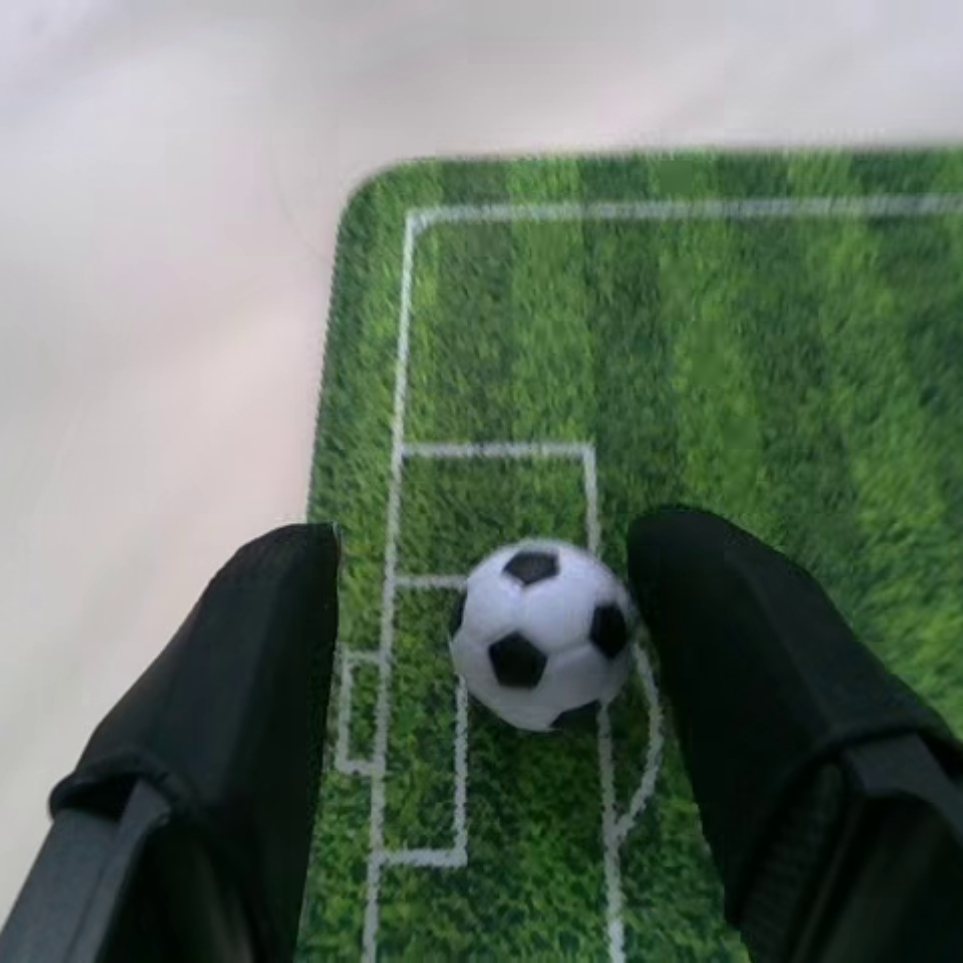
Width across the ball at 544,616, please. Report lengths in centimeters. Something like 2.3 centimeters.
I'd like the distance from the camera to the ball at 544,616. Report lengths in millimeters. 94 millimeters from the camera.
